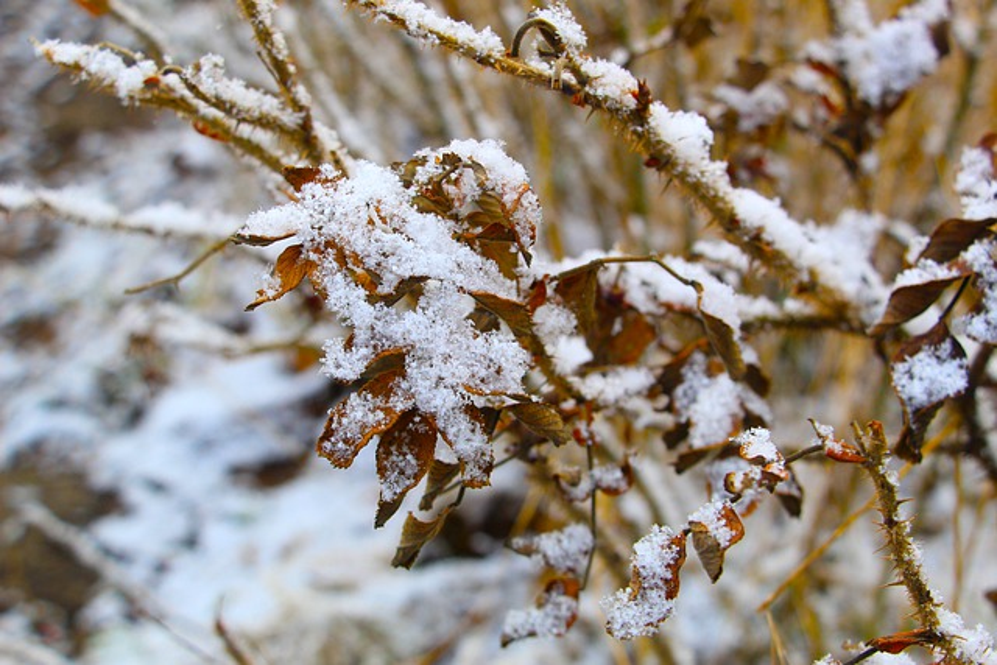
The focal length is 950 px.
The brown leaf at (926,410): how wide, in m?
Around 0.016 meters.
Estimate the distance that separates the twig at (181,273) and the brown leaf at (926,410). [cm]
Around 18.0 centimeters.
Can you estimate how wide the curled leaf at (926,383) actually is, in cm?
Around 1.7 centimeters.
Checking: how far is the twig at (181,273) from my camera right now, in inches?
Around 9.4 inches.
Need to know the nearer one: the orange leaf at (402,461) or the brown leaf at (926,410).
The orange leaf.
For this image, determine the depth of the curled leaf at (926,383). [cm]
Around 21.7 centimeters.
